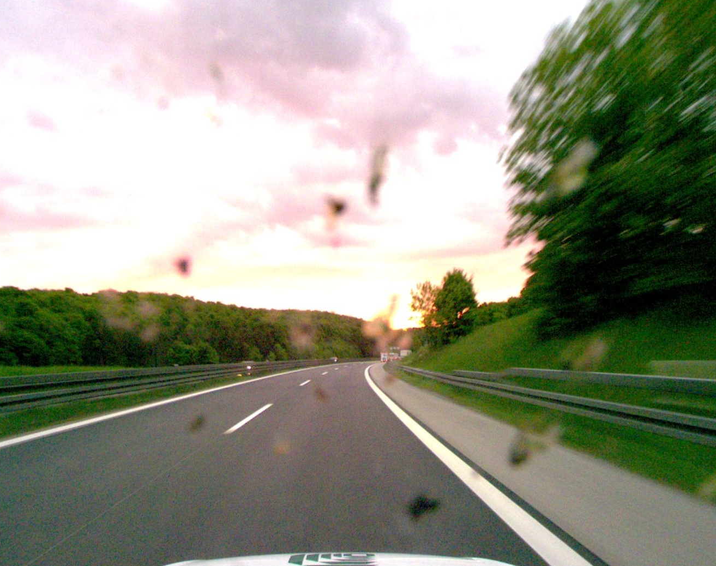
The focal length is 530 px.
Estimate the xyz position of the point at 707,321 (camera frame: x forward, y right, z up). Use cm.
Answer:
(1548, 973, -115)

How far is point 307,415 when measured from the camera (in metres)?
13.7

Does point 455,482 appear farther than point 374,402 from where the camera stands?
No

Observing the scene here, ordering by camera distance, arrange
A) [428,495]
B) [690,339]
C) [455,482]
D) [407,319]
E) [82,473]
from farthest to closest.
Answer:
[407,319]
[690,339]
[82,473]
[455,482]
[428,495]

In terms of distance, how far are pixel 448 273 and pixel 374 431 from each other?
169 ft

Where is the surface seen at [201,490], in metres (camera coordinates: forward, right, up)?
(5.76, -1.82, -2.36)

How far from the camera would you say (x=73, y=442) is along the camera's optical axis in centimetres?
914

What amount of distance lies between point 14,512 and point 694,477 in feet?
23.8

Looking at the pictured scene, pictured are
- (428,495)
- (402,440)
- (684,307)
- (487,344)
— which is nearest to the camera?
(428,495)

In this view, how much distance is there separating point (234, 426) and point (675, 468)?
8338 millimetres

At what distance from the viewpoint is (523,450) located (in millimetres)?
8414

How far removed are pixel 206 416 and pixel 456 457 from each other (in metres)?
7.82

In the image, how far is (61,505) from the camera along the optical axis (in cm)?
508

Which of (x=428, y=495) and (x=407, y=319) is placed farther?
(x=407, y=319)

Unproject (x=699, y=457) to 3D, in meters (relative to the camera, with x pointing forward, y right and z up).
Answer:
(7.12, 4.53, -2.31)

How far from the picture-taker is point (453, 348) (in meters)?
53.6

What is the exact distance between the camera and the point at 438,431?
417 inches

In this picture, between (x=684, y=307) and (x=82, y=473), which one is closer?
(x=82, y=473)

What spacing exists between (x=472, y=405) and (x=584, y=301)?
367 inches

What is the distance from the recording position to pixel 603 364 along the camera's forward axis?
678 inches

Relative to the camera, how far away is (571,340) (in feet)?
74.6

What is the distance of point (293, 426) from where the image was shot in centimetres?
1161

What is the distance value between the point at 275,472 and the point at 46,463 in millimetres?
3559
